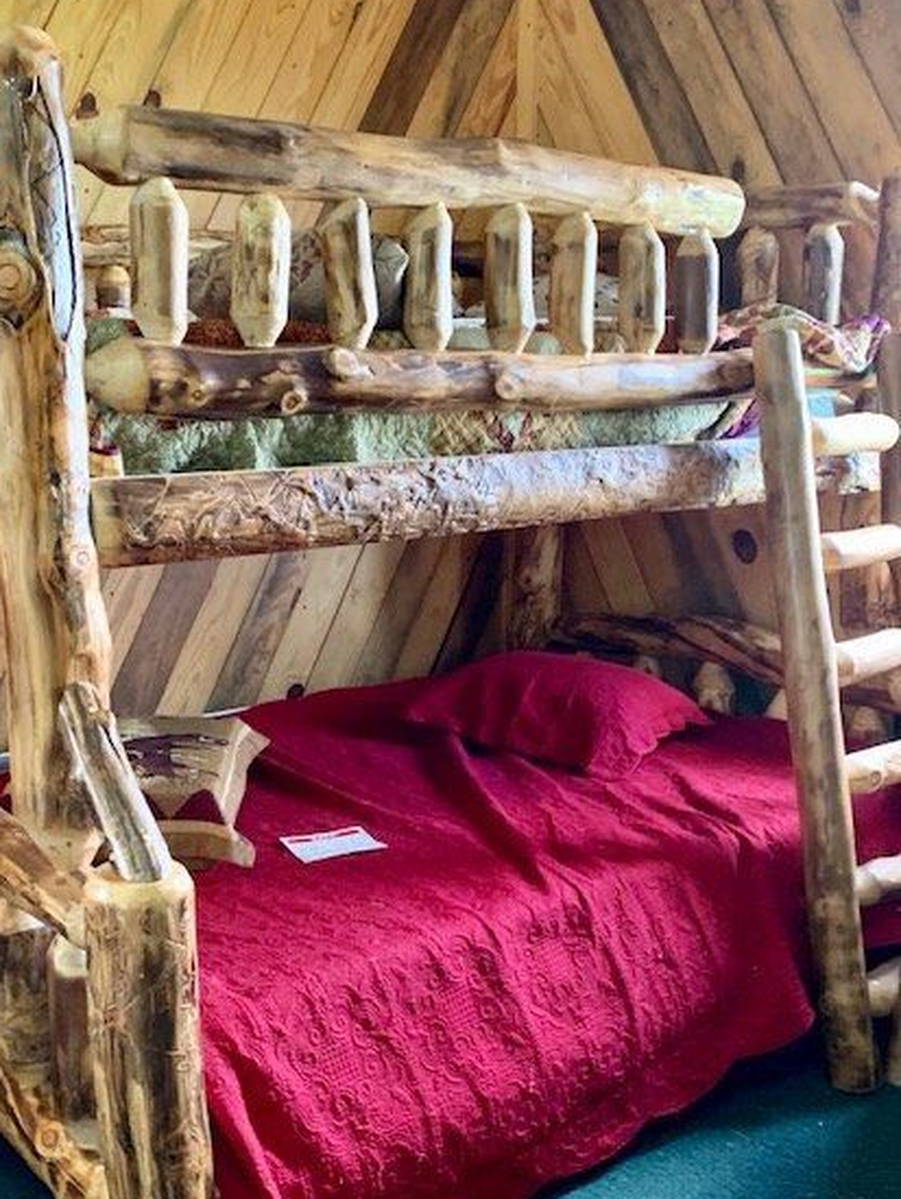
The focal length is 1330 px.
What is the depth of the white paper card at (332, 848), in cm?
210.7
